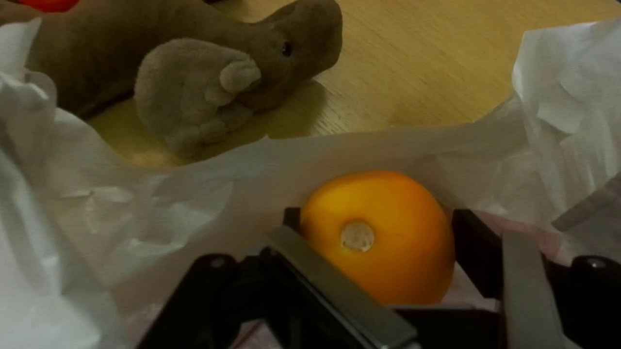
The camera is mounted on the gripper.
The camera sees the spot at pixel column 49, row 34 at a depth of 18.0 cm.
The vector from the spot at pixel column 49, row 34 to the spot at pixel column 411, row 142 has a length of 18.9 cm.
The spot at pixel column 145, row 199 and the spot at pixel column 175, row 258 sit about 3.2 cm from each other.
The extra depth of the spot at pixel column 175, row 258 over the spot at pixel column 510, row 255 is 5.7 cm.
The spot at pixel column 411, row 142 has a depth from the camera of 17.2 cm.
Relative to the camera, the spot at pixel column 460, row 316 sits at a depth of 9.0 cm.
